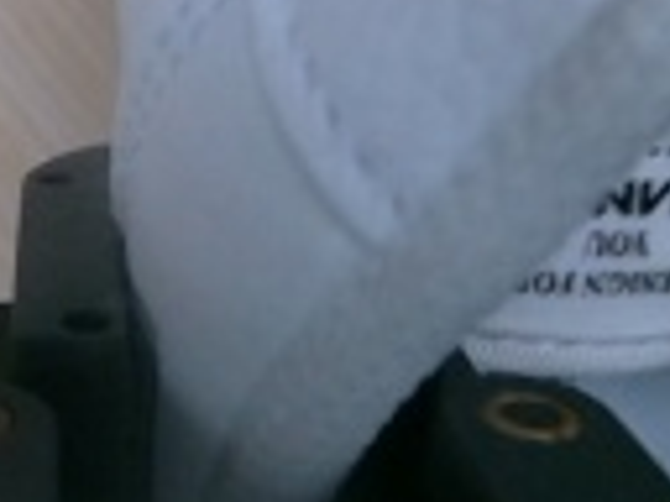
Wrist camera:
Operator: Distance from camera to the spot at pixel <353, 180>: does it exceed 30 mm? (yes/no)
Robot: Yes.
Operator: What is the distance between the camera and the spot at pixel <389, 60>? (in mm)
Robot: ~65 mm.
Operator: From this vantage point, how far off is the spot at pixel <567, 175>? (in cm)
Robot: ~6.3 cm.
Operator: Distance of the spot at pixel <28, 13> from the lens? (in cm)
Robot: ~15.6 cm.
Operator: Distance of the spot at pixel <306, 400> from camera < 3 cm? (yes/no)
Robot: No.
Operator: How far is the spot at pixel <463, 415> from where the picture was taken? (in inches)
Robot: ~3.1 in.
